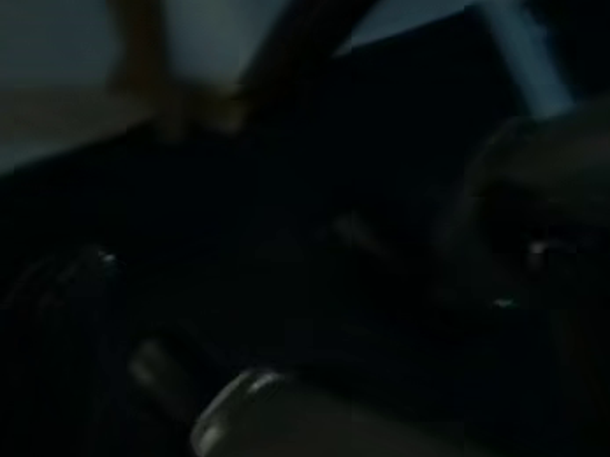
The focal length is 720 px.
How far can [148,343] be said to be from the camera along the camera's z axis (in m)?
0.670

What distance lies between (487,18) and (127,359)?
0.565 metres

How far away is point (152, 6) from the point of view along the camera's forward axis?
1.532 ft

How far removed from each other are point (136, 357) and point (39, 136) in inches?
9.44

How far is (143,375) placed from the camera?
0.655 meters

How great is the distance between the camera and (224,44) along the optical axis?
75.2 centimetres

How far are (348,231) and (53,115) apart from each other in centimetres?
32.8

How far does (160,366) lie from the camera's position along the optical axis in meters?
0.651

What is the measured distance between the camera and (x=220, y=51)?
750mm

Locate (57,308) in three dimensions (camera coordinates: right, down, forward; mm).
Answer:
(-30, 10, 85)

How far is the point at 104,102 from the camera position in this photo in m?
0.706

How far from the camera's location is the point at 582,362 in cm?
9.5

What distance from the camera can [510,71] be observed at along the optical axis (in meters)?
0.841

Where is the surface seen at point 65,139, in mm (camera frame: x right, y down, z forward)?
(-240, -90, 691)

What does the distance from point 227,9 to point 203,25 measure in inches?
1.38

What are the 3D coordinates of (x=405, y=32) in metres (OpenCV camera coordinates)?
(0.117, -0.228, 0.812)
